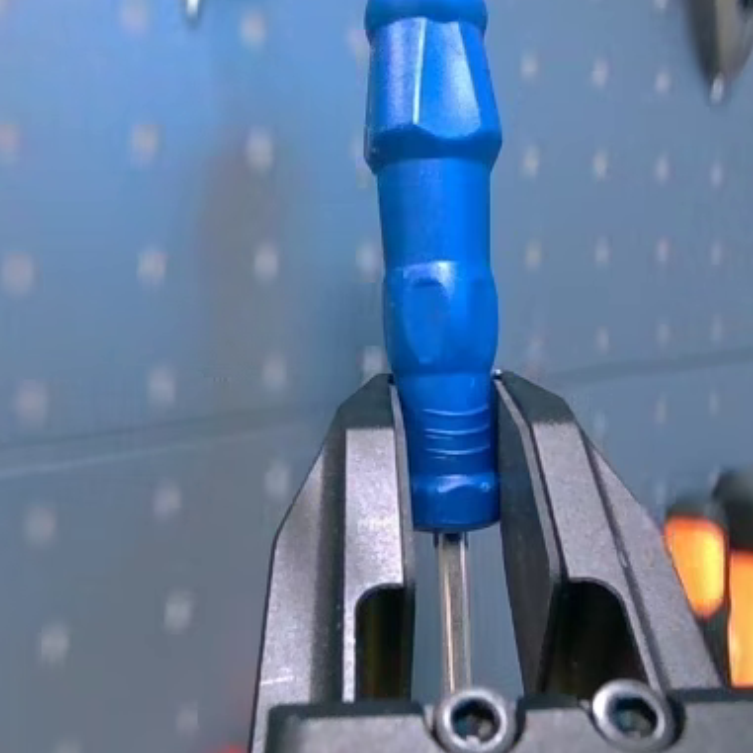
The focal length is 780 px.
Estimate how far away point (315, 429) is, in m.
0.186
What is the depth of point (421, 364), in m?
0.117
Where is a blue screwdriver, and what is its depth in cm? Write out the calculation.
Pixel: (435, 220)
Endpoints: (384, 321), (497, 321)
Size in the image = 497 - 384 = 113 px
Physical size ≈ 1.7 cm
Depth = focal length * physical size / size in the image = 780 * 1.7 / 113 = 11.7 cm
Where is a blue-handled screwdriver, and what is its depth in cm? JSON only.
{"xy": [435, 279], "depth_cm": 11.5}
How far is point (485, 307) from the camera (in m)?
0.117
